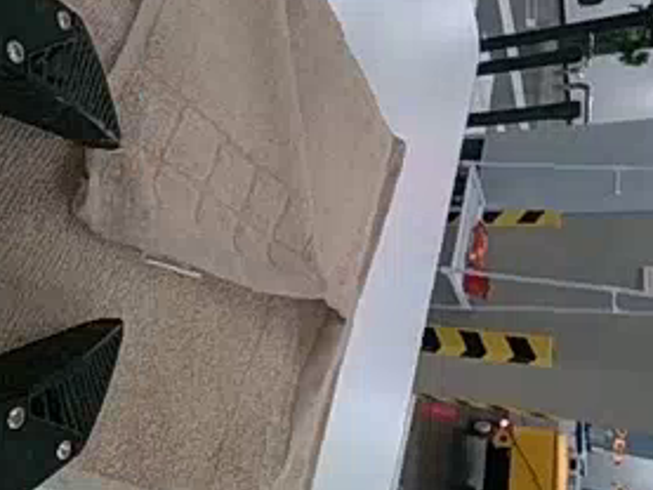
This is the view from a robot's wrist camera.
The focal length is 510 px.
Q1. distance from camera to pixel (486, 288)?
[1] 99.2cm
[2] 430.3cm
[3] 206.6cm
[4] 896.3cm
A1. [3]

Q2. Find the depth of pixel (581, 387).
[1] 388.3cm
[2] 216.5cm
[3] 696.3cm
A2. [2]

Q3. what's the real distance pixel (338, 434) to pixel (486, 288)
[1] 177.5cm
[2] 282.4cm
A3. [1]

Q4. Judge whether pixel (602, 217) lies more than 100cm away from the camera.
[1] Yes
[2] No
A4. [1]

